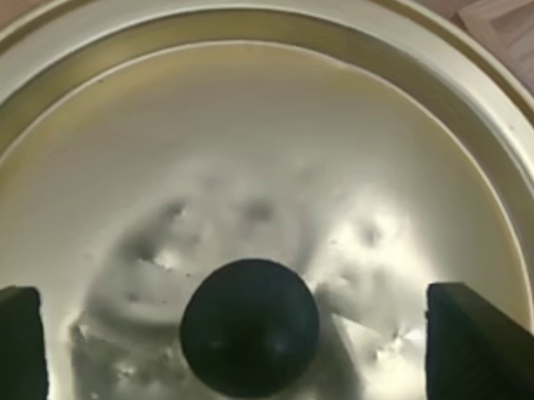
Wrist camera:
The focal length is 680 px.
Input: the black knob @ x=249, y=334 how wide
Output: 2.4 cm.
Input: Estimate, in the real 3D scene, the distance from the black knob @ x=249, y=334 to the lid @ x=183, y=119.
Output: 5.9 cm.
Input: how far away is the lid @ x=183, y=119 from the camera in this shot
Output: 15.8 cm.
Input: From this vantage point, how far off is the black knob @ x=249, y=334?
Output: 11.8 cm.
